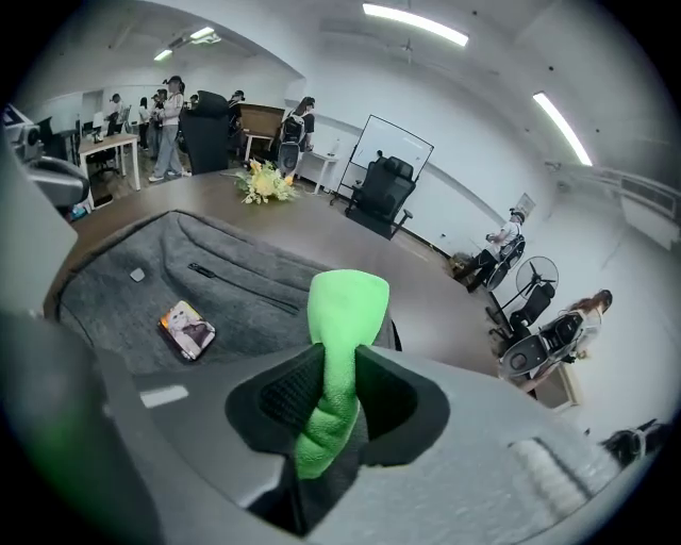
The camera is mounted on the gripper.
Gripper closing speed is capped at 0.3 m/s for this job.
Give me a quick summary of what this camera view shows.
A fisheye view of a gripper holding a soft green item over a table with a grey bag and flowers, with several people wearing backpacks in the office-like room behind.
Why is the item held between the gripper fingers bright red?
It isn't red, it's green.
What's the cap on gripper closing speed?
0.3 m/s
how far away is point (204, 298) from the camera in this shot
~15 cm
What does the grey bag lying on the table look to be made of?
Woven fabric.
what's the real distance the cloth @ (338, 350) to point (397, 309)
~27 cm
